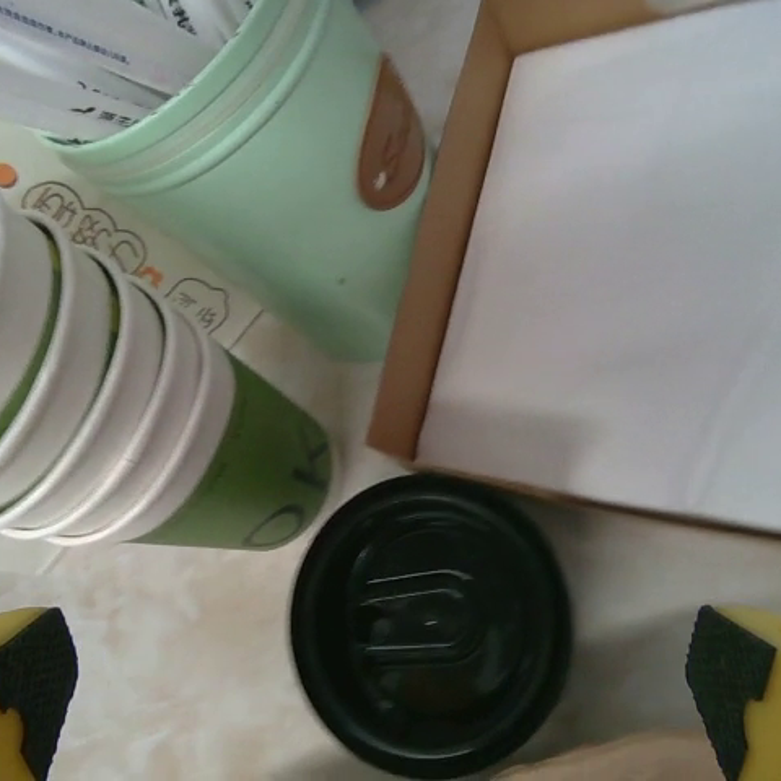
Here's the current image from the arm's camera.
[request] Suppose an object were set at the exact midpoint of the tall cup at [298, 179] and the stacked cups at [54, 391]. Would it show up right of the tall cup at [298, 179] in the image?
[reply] no
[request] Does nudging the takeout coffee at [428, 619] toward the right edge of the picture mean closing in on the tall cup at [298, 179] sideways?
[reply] no
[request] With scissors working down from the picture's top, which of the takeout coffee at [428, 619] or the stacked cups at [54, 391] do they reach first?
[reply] the stacked cups
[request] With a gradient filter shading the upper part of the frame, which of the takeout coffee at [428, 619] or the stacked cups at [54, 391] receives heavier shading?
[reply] the stacked cups
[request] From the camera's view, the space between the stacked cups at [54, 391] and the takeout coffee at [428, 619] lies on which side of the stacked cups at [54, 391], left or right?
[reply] right
